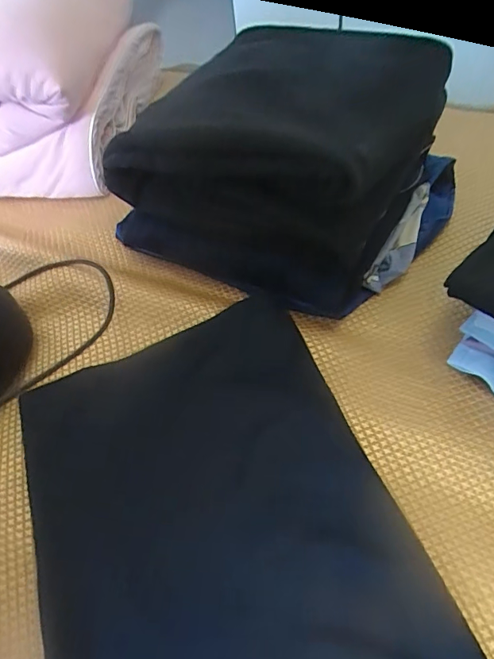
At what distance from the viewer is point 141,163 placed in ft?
1.382

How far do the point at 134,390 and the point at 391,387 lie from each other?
23.1 cm

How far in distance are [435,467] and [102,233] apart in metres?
0.427

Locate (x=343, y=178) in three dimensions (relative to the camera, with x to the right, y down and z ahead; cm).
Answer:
(6.8, -10.7, 32.6)

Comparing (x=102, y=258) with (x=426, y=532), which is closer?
(x=426, y=532)

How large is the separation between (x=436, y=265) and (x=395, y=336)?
0.345 ft

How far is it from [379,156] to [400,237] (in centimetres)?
13.5

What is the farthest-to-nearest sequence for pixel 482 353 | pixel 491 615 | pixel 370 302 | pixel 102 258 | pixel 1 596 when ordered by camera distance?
1. pixel 102 258
2. pixel 370 302
3. pixel 482 353
4. pixel 1 596
5. pixel 491 615

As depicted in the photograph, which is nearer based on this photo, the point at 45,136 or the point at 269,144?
the point at 269,144

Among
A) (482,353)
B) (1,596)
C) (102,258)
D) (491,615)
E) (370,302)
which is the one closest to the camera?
(491,615)

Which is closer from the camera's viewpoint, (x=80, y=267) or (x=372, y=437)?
(x=372, y=437)

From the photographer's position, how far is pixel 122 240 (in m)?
0.528

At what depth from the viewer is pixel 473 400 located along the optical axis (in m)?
0.388

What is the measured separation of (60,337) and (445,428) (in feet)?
1.213

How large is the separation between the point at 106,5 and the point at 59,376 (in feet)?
1.360

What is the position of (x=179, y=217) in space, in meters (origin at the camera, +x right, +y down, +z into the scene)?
(-0.066, -0.108, 0.447)

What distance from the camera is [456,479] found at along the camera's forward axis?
1.149 ft

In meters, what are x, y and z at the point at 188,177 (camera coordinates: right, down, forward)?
(-0.052, -0.135, 0.411)

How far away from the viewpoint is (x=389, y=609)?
0.301 m

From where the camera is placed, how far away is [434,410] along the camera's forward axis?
1.262 feet

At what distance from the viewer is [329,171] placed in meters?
0.332

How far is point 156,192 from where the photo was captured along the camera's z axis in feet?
1.454

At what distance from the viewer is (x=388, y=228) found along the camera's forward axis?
0.474m
